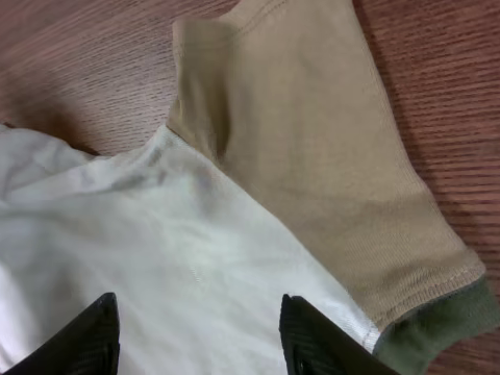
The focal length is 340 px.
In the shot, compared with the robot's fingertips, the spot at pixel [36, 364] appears lower.
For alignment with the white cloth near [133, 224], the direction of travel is left.
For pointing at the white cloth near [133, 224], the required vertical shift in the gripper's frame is down.
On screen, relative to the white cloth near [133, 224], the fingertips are lower.
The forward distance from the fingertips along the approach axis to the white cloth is 8.9 centimeters.
